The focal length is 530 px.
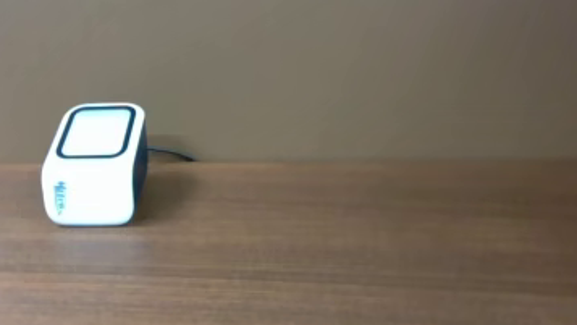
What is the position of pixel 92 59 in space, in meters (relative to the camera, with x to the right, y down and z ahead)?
(-0.226, -0.120, 0.586)

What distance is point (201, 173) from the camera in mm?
607

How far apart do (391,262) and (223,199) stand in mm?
189

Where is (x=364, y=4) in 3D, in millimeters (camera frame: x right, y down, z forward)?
(78, -168, 573)

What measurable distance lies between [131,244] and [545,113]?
47.9cm

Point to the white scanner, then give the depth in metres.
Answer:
(97,165), 0.481 metres

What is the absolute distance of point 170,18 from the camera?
1.874 feet

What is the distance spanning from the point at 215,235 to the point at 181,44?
9.02 inches

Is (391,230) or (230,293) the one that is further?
(391,230)

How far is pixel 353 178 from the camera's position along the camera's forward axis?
596 millimetres

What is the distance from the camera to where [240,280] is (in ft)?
1.384

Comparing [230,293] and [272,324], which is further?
[230,293]

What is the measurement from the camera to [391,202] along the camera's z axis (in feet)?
1.789

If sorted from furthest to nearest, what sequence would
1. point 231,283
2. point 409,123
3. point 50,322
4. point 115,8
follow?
1. point 409,123
2. point 115,8
3. point 231,283
4. point 50,322

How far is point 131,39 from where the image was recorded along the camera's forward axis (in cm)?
57.9

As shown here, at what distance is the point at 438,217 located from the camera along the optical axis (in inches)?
20.43

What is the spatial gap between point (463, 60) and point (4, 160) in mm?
565

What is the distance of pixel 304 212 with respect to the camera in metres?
0.525
